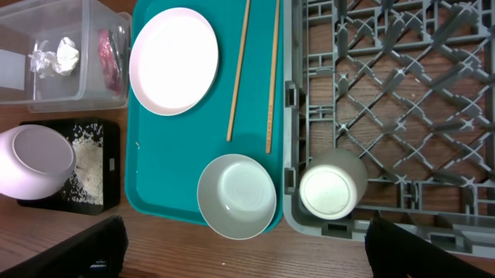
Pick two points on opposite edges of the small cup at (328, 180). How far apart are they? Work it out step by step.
True size ≈ 5.7 cm
Opposite edges: (309, 165), (357, 203)
Size in pixels = √((357 - 309)² + (203 - 165)²) = 61 px
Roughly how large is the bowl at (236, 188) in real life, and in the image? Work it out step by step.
True size ≈ 11.9 cm
Opposite edges: (237, 154), (237, 239)
Size in pixels = 239 - 154 = 85 px
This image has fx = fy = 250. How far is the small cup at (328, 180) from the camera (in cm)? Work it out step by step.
Distance = focal length · true size / size in pixels = 250 · 5.7 / 61 = 23.4 cm
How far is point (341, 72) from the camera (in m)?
0.344
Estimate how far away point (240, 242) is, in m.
0.398
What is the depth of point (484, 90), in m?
0.275
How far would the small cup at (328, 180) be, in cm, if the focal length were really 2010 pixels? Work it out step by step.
Distance = focal length · true size / size in pixels = 2010 · 5.7 / 61 = 187.8 cm
